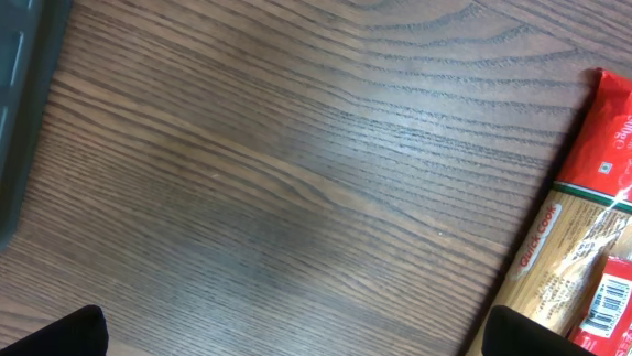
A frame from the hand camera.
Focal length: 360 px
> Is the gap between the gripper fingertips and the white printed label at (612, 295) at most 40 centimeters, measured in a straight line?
Yep.
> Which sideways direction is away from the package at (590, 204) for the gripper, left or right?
Left.
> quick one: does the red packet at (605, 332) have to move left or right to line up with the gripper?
Left.
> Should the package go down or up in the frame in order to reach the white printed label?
Down.
